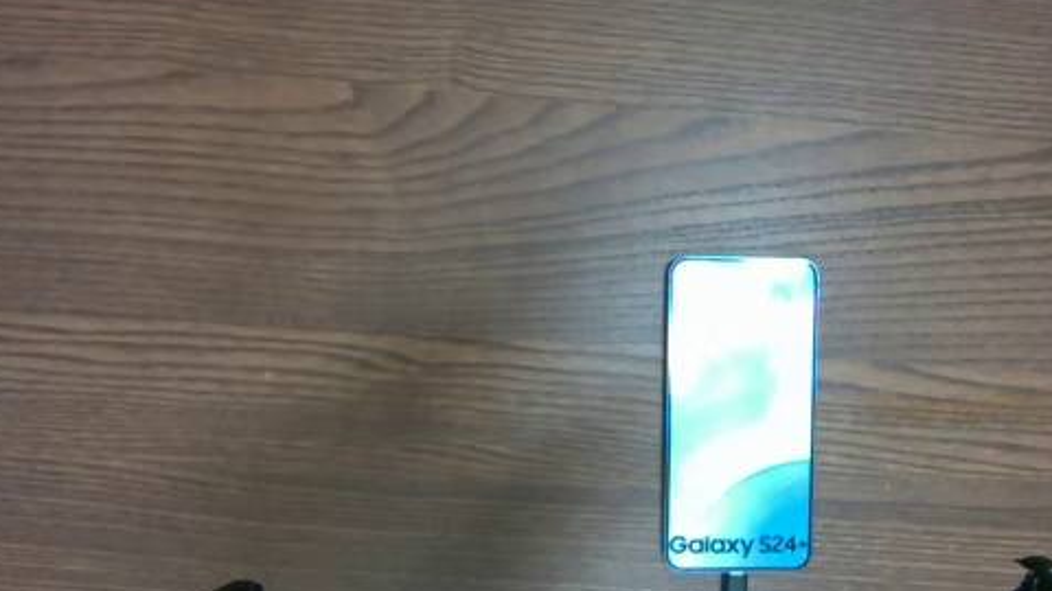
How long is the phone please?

~0.156 m

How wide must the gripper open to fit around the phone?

~0.073 m

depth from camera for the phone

~0.355 m

